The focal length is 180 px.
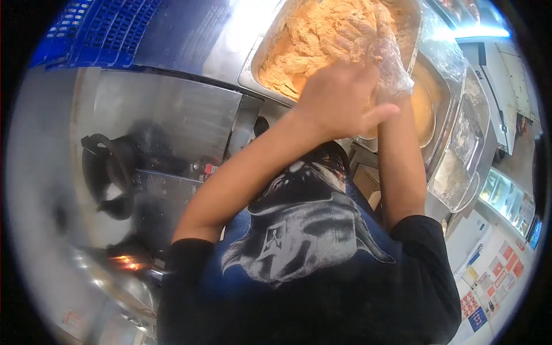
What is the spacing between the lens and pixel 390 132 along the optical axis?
0.736 feet

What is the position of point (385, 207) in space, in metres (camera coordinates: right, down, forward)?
(0.207, 0.058, 0.286)

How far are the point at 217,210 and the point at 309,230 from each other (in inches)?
6.03

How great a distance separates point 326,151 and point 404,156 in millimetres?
179

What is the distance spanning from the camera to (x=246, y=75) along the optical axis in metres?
0.281

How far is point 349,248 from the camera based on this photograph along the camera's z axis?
0.335 feet

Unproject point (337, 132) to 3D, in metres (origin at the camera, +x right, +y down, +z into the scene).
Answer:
(0.078, -0.057, 0.208)

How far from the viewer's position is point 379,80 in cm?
20.2

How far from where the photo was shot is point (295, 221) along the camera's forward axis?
0.146 metres

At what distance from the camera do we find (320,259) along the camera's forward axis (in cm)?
9.8

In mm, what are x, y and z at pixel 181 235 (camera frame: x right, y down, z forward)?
(-149, 92, 239)

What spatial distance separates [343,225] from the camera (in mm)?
129

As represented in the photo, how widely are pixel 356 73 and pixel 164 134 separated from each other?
0.571 metres

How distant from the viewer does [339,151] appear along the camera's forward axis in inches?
16.91

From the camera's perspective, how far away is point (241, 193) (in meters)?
0.235

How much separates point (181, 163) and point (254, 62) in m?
0.383
